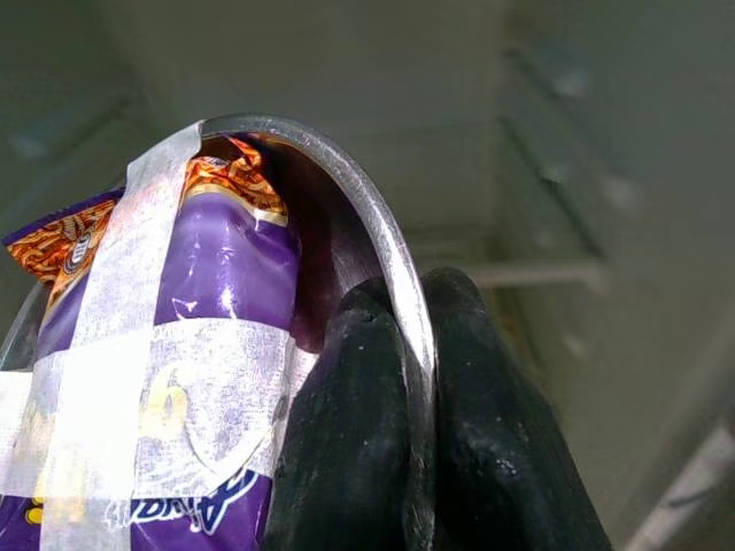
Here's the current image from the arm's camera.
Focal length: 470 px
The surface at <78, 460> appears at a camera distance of ten centimetres.
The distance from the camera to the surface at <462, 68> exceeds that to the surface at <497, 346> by thirty-five centimetres.
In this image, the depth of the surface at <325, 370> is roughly seven centimetres.
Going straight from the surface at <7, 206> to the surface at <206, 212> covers twenty-seven centimetres.
